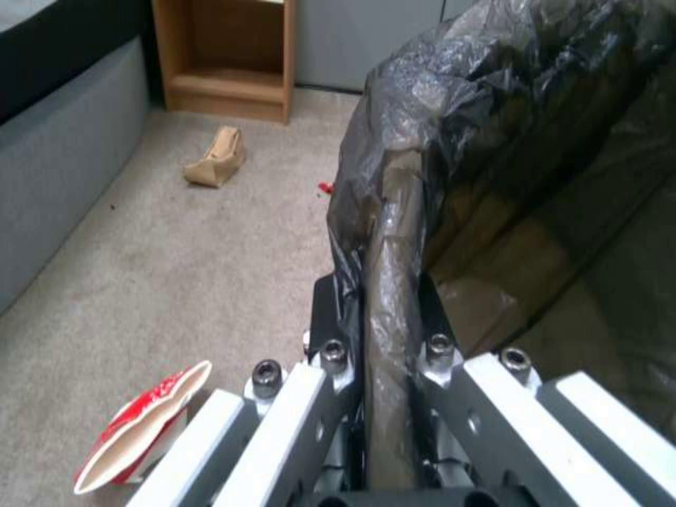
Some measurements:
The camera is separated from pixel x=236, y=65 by 49.8 in.
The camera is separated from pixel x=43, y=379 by 20.1 in.
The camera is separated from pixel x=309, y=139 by 43.4 in.
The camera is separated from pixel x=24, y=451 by 17.6 in.
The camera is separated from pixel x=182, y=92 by 43.9 in.
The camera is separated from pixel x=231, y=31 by 49.6 in.
